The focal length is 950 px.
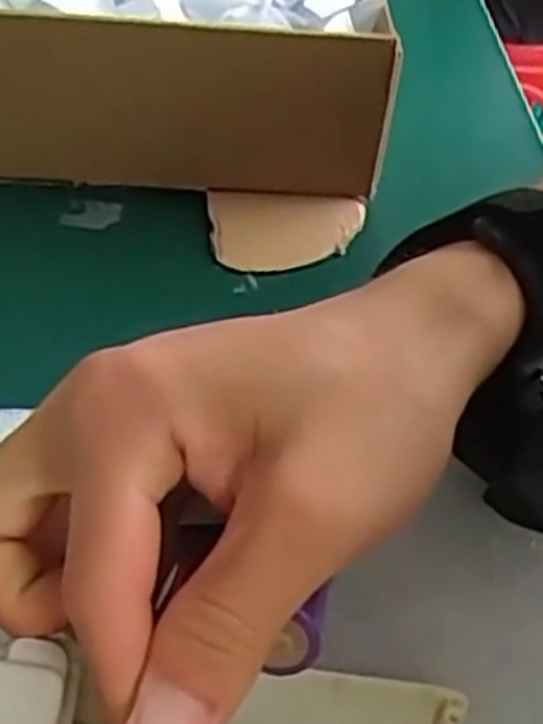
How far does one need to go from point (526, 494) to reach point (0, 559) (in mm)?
129

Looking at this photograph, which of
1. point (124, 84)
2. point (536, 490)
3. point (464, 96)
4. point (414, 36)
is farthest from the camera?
point (464, 96)

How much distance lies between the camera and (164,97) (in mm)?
366

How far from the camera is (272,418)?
0.606 ft

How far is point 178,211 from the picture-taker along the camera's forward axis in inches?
15.33

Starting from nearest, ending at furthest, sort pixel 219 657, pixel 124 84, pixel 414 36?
1. pixel 219 657
2. pixel 124 84
3. pixel 414 36

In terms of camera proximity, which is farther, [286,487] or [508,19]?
[508,19]

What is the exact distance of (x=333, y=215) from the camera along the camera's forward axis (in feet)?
1.286

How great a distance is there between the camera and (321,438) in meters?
0.182

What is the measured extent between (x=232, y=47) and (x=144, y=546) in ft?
0.752

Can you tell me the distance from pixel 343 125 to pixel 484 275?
0.552 feet

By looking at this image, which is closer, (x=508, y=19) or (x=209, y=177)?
(x=209, y=177)

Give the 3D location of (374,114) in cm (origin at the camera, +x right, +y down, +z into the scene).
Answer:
(4.1, -9.9, 37.6)

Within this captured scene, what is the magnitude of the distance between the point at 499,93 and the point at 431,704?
29.94 inches

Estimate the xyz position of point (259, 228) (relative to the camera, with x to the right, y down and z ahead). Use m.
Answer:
(-0.005, -0.054, 0.380)

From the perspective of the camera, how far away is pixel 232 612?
0.582 feet

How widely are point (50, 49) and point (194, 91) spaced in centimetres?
5.6

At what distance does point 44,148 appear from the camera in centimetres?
38.5

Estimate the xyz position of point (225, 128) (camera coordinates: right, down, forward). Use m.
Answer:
(-0.018, -0.093, 0.377)

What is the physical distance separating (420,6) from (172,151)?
0.441 meters

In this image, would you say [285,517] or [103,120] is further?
[103,120]

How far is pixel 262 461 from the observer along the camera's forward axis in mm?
185

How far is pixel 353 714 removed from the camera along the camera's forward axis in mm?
213
